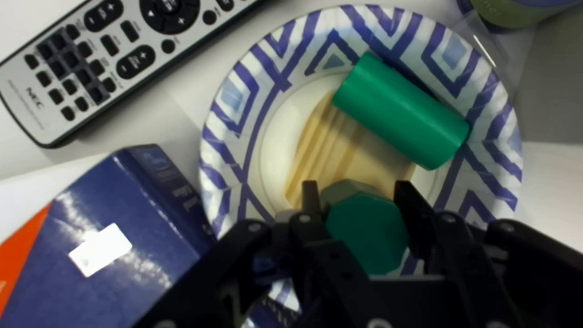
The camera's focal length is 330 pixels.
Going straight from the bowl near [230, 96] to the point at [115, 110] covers 8.2 cm.
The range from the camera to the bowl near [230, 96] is 15.2 cm.
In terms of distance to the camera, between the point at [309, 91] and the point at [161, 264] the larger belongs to the point at [309, 91].
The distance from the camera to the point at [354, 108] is 16.0 cm.
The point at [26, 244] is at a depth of 15.3 cm.
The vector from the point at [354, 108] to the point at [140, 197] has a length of 10.7 cm.
